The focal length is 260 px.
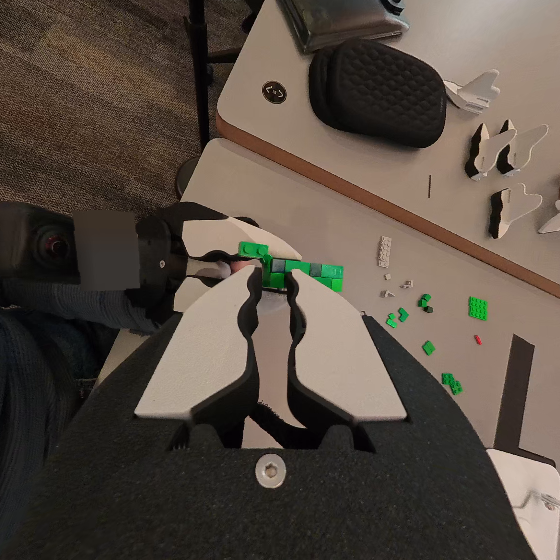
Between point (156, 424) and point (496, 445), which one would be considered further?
point (496, 445)

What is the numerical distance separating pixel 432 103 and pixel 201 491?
0.51 metres

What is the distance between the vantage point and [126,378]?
0.07 metres

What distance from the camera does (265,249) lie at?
0.15 meters

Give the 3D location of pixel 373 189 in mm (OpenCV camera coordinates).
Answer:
(134, -130, 389)

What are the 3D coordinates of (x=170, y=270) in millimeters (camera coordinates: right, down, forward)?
(-84, -7, 196)

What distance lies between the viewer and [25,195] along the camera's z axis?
89.1cm

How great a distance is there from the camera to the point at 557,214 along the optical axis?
47.1 centimetres

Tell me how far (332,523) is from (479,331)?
0.50 metres

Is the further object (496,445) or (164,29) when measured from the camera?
(164,29)

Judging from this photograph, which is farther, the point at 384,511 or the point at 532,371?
the point at 532,371

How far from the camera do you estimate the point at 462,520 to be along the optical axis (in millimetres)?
43

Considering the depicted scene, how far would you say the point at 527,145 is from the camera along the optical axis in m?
0.43

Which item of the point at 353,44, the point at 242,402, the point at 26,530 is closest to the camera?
the point at 26,530

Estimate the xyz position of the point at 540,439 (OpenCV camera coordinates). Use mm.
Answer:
(420, 261, 424)

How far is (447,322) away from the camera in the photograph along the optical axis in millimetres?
419

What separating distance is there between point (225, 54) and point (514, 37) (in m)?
0.90

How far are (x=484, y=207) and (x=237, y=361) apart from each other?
0.51 meters

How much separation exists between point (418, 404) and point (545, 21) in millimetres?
873

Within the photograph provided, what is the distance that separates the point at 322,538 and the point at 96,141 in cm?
128.8

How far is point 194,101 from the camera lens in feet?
3.60

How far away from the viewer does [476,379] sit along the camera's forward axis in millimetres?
415

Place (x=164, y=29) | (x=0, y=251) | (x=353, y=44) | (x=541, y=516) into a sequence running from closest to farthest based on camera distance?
1. (x=0, y=251)
2. (x=353, y=44)
3. (x=541, y=516)
4. (x=164, y=29)
